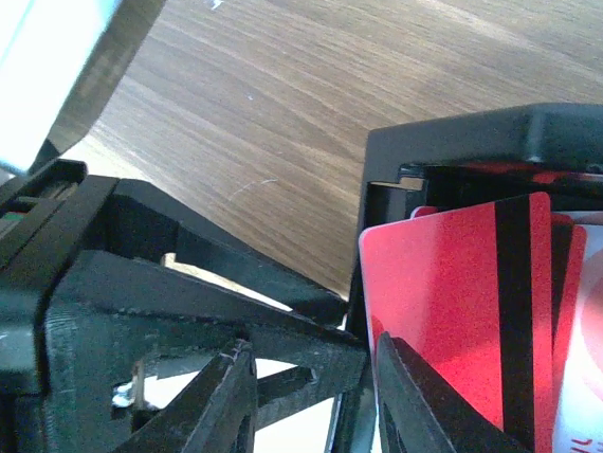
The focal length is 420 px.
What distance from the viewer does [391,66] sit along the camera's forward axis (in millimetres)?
143

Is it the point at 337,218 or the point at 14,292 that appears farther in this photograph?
the point at 337,218

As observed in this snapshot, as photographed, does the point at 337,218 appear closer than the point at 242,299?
No

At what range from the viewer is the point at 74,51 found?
68 millimetres

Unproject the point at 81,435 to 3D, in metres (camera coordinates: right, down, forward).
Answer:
(-0.043, 0.041, 0.083)

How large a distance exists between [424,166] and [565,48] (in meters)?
0.073

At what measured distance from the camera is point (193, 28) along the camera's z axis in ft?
0.576

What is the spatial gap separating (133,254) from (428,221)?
0.278 ft

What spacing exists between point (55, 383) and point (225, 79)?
5.14 inches

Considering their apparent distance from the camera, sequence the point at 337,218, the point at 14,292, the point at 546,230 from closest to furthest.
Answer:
the point at 14,292 < the point at 546,230 < the point at 337,218

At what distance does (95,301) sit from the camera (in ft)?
0.253

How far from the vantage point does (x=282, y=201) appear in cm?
16.4

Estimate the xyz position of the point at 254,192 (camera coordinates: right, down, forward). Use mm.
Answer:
(-19, -14, 170)

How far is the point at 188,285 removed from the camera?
0.095 metres

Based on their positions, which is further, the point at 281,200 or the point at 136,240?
the point at 281,200

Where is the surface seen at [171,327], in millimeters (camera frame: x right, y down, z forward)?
(-26, 20, 85)

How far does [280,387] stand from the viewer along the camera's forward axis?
4.50 inches

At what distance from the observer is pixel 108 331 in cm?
7.7

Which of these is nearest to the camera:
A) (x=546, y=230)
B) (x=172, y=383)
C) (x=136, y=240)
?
(x=546, y=230)

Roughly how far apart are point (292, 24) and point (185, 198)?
0.279 feet

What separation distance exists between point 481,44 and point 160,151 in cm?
13.7

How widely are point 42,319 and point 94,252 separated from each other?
0.067 ft

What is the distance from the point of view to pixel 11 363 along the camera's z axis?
0.237ft
